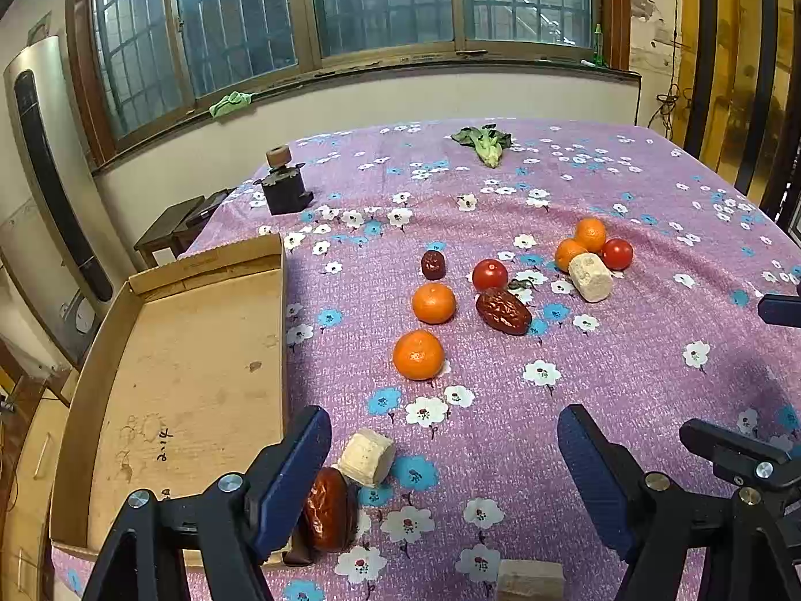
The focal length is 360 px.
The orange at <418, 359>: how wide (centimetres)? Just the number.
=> 3
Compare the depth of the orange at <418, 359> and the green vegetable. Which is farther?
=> green vegetable
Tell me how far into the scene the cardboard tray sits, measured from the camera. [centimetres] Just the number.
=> 22
